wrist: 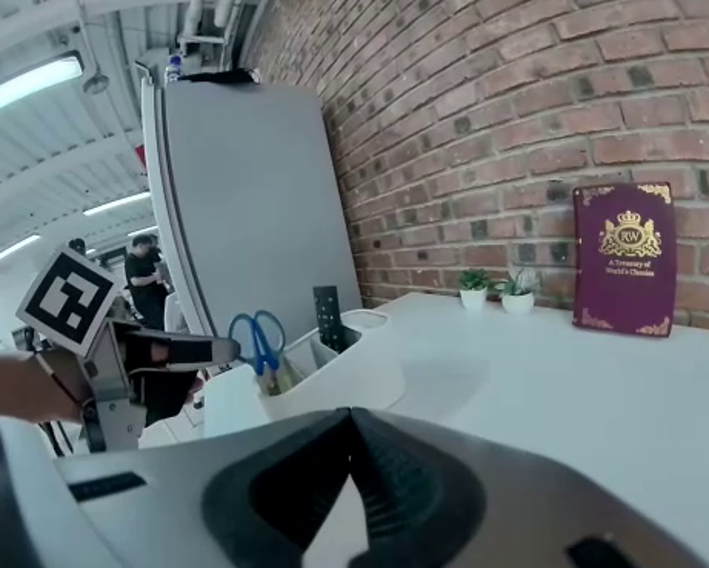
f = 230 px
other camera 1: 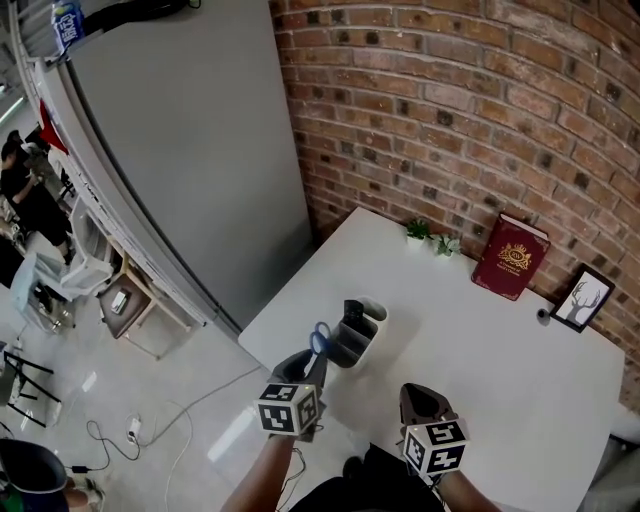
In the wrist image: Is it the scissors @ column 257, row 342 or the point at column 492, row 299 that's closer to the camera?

the scissors @ column 257, row 342

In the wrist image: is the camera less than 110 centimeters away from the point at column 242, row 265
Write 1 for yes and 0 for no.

1

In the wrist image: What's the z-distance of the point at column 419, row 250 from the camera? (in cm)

about 66.1 centimeters

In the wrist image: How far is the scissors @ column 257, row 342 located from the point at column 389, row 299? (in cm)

about 63.0 centimeters

